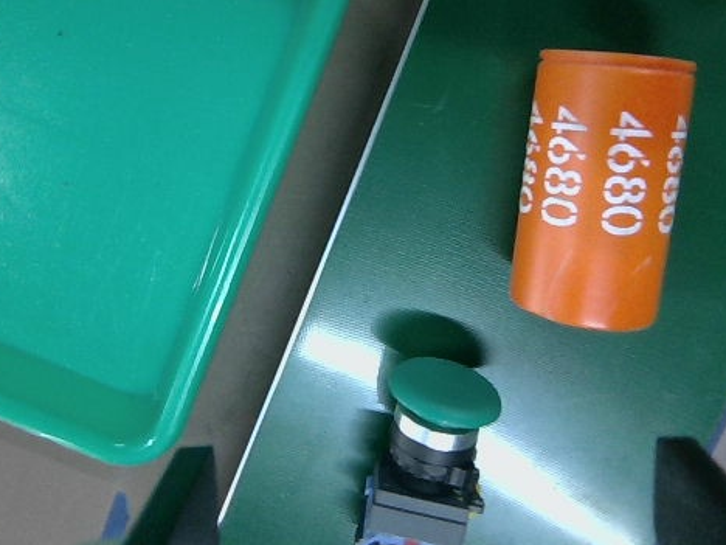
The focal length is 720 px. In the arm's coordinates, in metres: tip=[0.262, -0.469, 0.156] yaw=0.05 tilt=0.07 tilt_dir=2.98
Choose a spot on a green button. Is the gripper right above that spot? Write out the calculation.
Green button: at (447, 395)
Going straight down, the gripper lands at: (430, 336)
Error right in the picture: about 0.005 m
Error up in the picture: about -0.015 m
Picture right, in the arm's axes = (cos(yaw), sin(yaw)) = (cos(0.05), sin(0.05)) = (0.999, 0.050)
Picture up, in the arm's axes = (-sin(yaw), cos(yaw)) = (-0.050, 0.999)
Move = error right * picture right + error up * picture up = 0.005 * (0.999, 0.050) + (-0.015) * (-0.050, 0.999) = (0.006, -0.015) m
Goal = tip + move = (0.262, -0.469) + (0.006, -0.015) = (0.268, -0.484) m
Distance to move = sqrt(0.006^2 + (-0.015)^2) = 0.016 m
Lined up (within 0.02 m)? 0.016 < 0.02, so yes
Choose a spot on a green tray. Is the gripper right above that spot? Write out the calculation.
Green tray: at (110, 6)
Going straight down, the gripper lands at: (430, 336)
Error right in the picture: about -0.134 m
Error up in the picture: about 0.127 m
Picture right, in the arm's axes = (cos(yaw), sin(yaw)) = (cos(0.05), sin(0.05)) = (0.999, 0.050)
Picture up, in the arm's axes = (-sin(yaw), cos(yaw)) = (-0.050, 0.999)
Move = error right * picture right + error up * picture up = -0.134 * (0.999, 0.050) + 0.127 * (-0.050, 0.999) = (-0.140, 0.120) m
Goal = tip + move = (0.262, -0.469) + (-0.140, 0.120) = (0.122, -0.349) m
Distance to move = sqrt((-0.140)^2 + 0.120^2) = 0.184 m
Lined up (within 0.02 m)? 0.184 >= 0.02, so no
